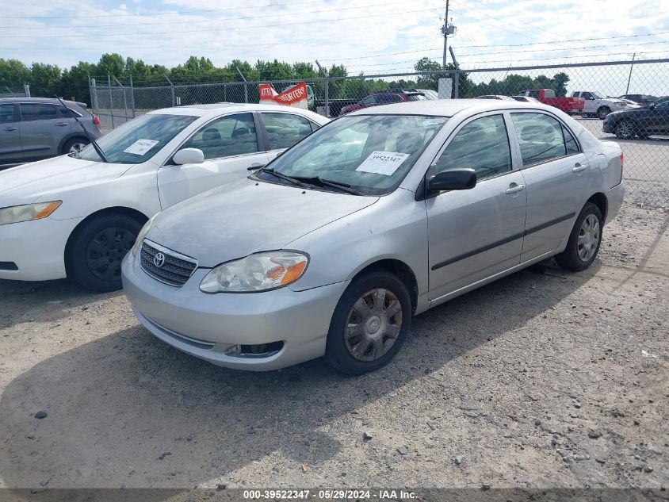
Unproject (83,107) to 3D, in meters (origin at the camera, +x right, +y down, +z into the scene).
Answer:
(-5.88, -3.36, 12.92)

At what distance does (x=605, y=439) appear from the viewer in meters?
2.84

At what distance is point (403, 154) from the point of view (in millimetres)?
3819

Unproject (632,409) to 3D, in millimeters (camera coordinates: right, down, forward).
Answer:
(1681, 893, 3105)

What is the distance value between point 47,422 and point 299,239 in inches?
68.5

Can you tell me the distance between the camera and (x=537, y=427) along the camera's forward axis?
295cm

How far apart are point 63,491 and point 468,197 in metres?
2.95

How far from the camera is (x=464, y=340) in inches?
156

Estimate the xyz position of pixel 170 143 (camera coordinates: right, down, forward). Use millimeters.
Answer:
(-1596, -1046, 5347)

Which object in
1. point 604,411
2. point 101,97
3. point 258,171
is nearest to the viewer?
point 604,411

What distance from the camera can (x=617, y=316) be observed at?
434 cm

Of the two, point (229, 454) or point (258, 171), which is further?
point (258, 171)

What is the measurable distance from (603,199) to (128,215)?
175 inches

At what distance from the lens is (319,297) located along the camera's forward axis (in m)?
3.07

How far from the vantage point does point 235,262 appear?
3.09 meters

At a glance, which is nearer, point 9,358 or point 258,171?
point 9,358

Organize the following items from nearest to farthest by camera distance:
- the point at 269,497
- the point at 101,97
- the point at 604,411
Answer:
the point at 269,497 → the point at 604,411 → the point at 101,97

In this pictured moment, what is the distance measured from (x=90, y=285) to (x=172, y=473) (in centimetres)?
272

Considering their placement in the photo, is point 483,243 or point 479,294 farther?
point 479,294

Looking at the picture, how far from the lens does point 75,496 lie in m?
2.53

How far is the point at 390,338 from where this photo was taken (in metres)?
3.56

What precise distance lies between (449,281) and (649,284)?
2335 millimetres

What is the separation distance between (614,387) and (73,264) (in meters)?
4.27
